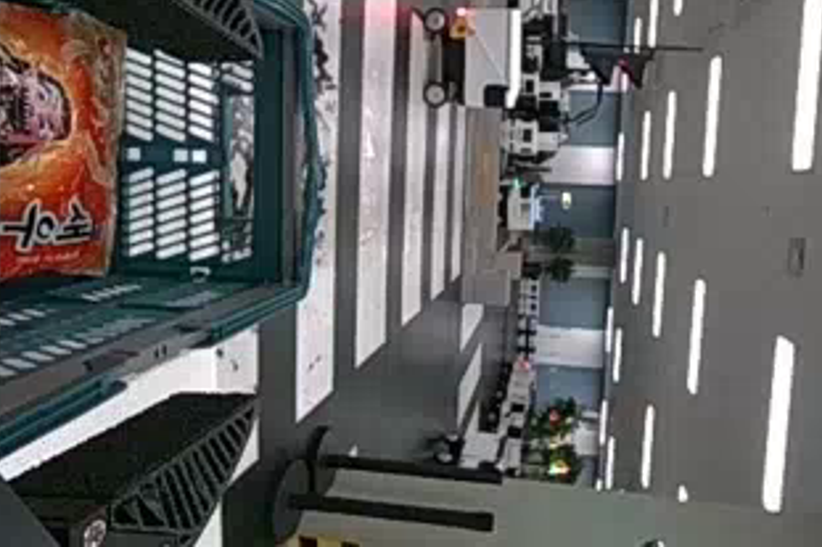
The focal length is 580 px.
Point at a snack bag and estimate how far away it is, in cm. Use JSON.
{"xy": [56, 51], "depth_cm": 31.5}
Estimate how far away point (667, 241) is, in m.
8.240
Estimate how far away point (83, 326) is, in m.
0.287
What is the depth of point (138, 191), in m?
0.430
